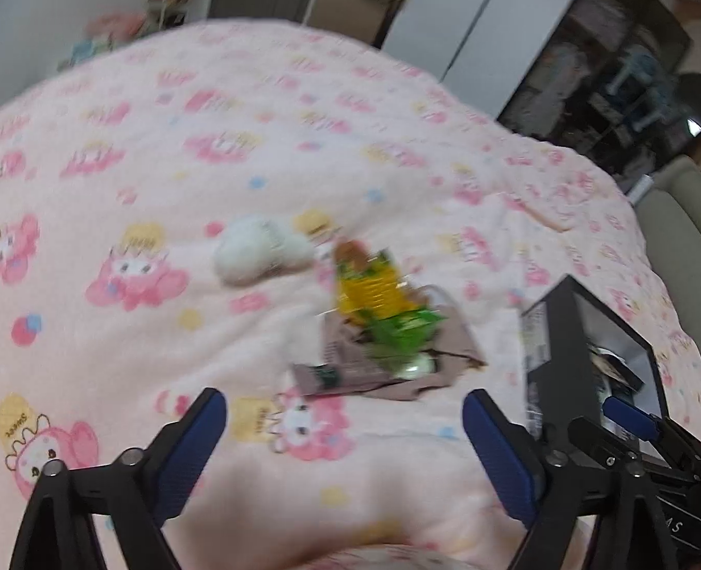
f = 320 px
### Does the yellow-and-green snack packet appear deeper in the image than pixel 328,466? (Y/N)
Y

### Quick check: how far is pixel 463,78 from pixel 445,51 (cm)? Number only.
18.3

